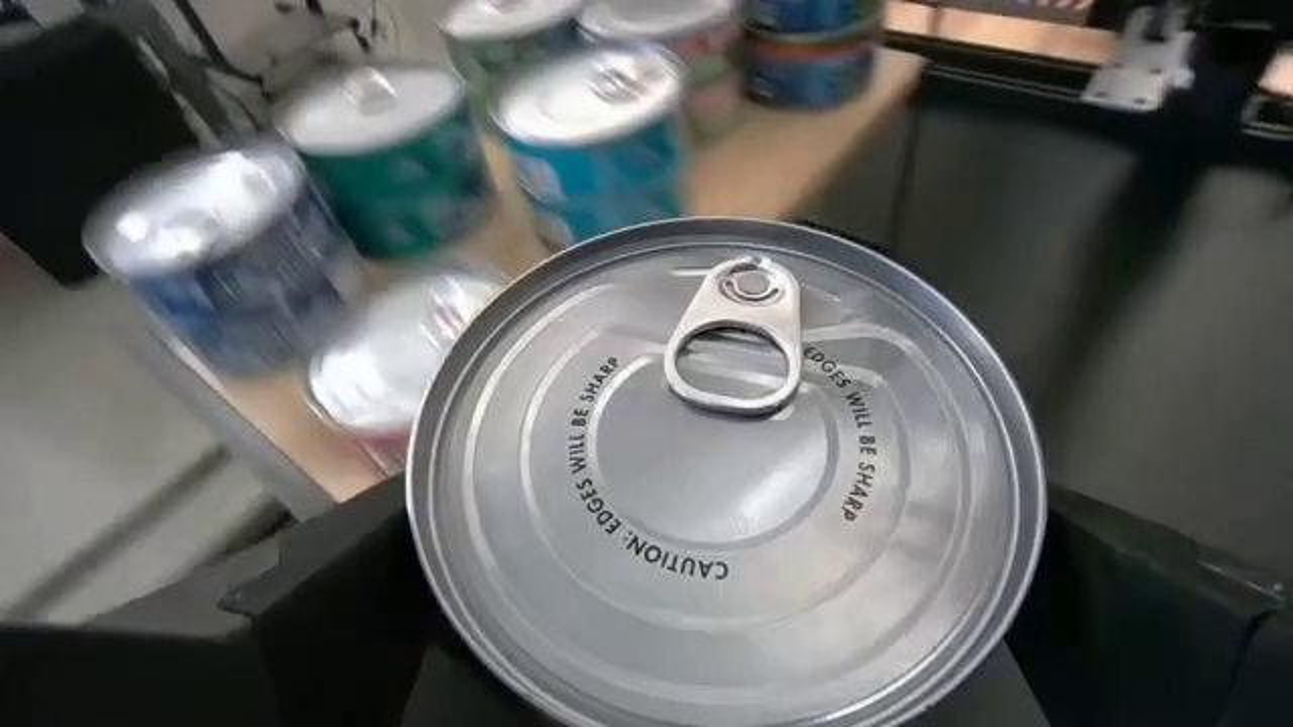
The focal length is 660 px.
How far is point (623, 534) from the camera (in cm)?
8.6
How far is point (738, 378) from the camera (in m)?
0.099
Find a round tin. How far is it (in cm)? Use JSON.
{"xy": [728, 475], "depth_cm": 9.0}
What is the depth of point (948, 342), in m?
0.103
